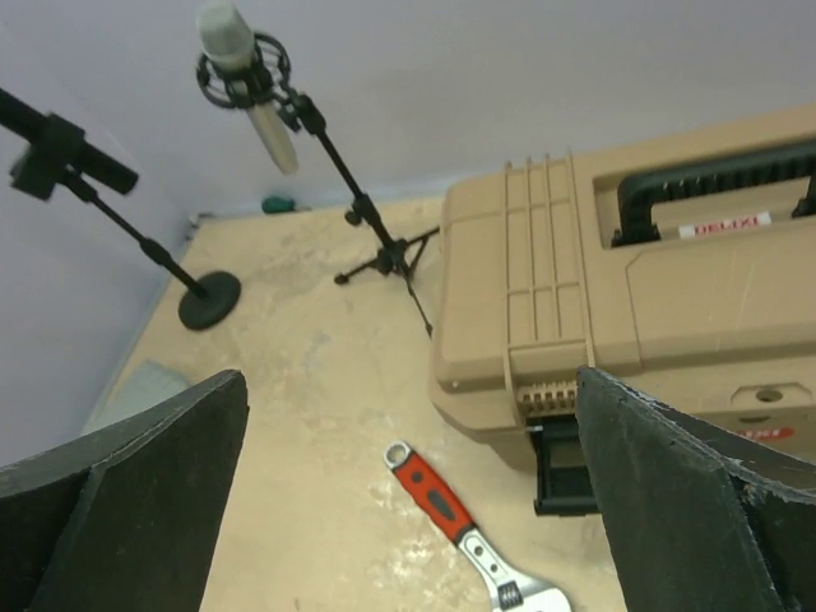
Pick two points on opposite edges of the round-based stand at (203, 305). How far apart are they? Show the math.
Actual size ~ 10.5 cm
Edge pixels: (185, 325), (233, 276)
Size in the image = sqrt((233 - 185)**2 + (325 - 276)**2) = 69 px
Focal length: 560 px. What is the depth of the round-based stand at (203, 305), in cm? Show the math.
Depth = focal length * actual size / size in the image = 560 * 10.5 / 69 = 85.2 cm
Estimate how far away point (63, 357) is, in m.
0.845
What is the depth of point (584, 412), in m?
0.142
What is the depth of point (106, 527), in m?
0.078
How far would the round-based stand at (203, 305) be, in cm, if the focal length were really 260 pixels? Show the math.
Depth = focal length * actual size / size in the image = 260 * 10.5 / 69 = 39.6 cm
